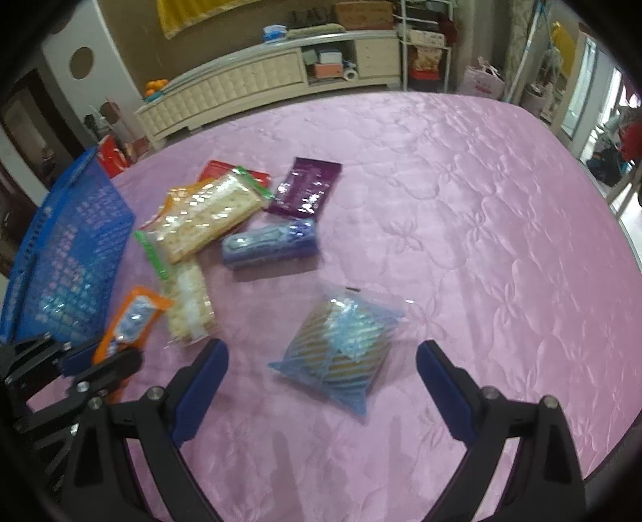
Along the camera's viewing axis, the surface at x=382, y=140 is 10 in out.
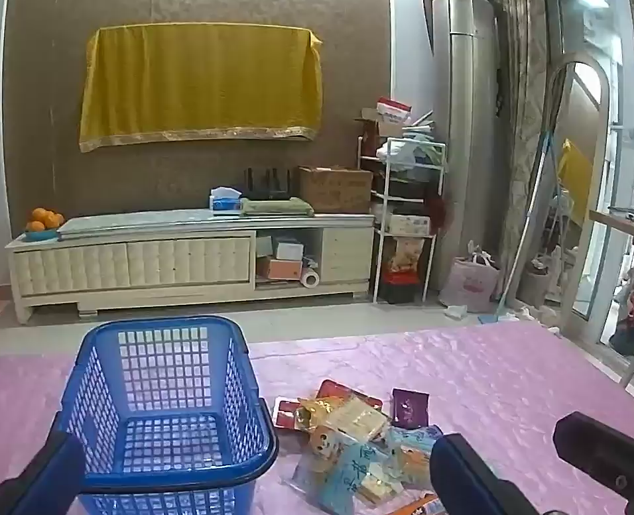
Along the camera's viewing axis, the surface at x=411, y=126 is 75 in out.
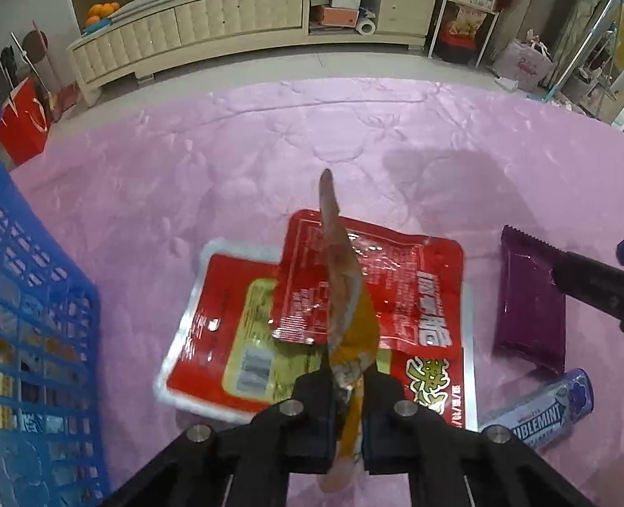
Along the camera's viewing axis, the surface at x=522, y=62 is 38 in out.
